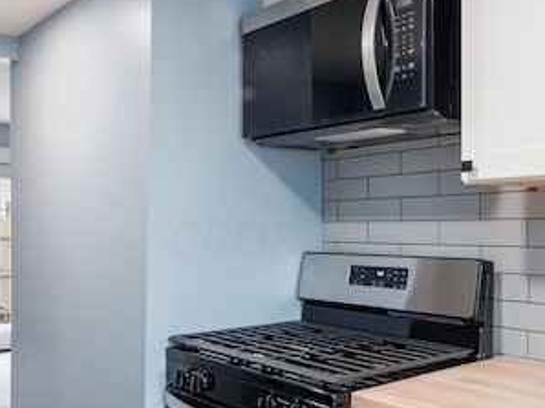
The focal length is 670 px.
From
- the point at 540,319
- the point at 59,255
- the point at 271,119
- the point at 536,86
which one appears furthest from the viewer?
the point at 59,255

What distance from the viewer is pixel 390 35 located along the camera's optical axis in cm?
177

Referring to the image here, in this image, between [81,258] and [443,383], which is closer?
[443,383]

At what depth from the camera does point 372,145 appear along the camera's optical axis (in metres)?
2.26

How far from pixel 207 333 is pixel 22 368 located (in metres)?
1.27

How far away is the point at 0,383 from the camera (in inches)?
207

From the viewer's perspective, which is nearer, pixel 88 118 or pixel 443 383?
pixel 443 383

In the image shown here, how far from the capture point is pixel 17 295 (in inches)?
120

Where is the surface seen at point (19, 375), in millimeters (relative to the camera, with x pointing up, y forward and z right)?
(-784, 3026, -1150)

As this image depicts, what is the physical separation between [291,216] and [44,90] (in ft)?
3.95

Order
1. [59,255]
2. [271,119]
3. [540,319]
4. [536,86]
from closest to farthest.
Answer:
[536,86]
[540,319]
[271,119]
[59,255]

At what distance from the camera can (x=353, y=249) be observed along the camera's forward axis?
93.7 inches

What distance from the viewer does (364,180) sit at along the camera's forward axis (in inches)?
92.5

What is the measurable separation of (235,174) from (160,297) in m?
0.49

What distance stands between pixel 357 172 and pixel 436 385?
3.29ft

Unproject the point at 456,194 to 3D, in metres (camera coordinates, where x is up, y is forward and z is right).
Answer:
(0.03, 2.03, 0.56)

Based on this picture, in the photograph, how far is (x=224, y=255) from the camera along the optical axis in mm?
2252

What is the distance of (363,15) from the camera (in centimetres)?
185

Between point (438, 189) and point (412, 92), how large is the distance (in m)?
0.49

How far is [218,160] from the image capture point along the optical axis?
226 cm

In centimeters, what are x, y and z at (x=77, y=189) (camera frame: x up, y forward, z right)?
(5, 251, -73)

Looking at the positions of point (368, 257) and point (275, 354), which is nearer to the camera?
point (275, 354)

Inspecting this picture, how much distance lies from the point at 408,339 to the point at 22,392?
186 cm
